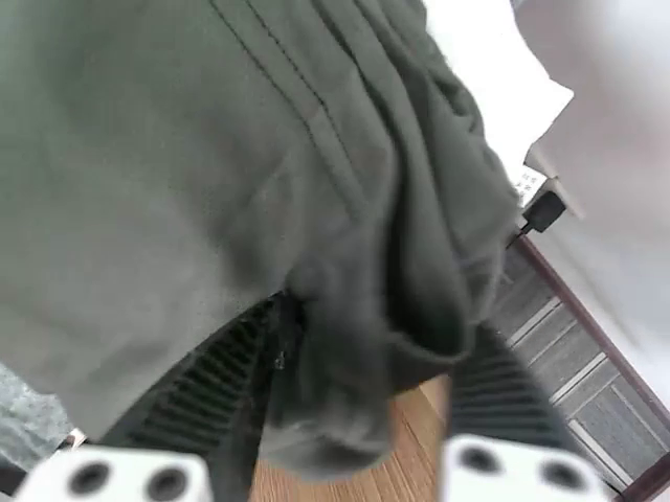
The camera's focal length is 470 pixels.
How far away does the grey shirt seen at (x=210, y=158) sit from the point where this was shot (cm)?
13.9 cm.
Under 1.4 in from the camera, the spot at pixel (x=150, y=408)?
No.
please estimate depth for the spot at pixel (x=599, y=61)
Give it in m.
0.520 m.
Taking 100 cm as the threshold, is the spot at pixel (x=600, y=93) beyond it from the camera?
No.
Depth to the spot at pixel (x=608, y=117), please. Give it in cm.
55.7 cm.
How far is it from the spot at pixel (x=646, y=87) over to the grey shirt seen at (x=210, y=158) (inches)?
20.7 in.
